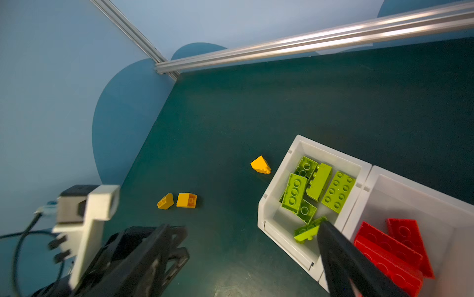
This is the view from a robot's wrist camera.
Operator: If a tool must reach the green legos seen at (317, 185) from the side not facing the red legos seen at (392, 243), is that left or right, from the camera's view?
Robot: left
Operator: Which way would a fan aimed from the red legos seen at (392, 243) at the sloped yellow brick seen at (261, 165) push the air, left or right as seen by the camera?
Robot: left
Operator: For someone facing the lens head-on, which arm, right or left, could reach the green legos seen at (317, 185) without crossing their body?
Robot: left
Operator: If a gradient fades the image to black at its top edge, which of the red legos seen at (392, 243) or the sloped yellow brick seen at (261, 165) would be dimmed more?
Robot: the sloped yellow brick
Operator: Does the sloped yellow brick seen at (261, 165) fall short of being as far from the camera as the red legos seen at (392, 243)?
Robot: no
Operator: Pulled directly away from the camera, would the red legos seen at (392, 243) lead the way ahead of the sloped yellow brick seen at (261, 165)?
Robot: no
